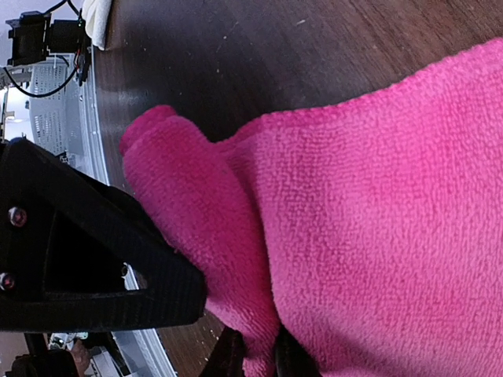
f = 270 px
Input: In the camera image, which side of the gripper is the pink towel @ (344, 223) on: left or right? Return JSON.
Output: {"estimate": "right"}
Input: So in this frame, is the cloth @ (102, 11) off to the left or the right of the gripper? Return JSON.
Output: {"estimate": "left"}
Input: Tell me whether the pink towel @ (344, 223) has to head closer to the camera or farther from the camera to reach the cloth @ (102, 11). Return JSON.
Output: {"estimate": "farther"}
